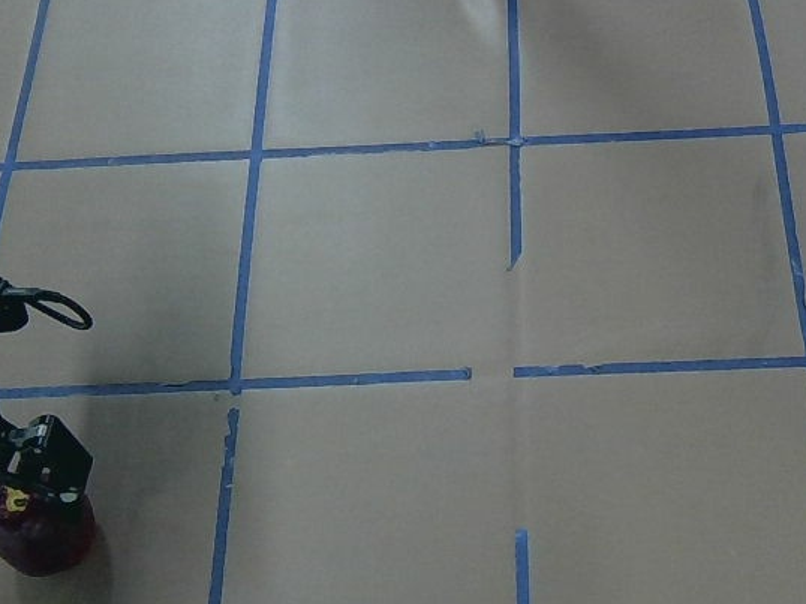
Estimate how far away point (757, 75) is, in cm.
99.7
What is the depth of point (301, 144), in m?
0.993
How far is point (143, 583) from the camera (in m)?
0.829
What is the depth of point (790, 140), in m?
0.964
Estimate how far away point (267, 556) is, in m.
0.830
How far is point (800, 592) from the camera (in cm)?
79.7
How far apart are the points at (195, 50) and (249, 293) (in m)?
0.288
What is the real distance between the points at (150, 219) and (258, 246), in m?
0.110
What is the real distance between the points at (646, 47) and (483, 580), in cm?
55.0
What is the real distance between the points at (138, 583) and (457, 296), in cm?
35.4
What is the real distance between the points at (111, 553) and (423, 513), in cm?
25.1
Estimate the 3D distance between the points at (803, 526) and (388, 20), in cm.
63.5
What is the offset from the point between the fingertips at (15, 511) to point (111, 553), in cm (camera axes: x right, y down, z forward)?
5.2, 4.0, 5.3
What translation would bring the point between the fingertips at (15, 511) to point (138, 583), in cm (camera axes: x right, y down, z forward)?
7.6, 6.2, 4.5
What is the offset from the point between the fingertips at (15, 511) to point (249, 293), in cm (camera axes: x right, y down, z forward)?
13.9, -17.8, 15.3
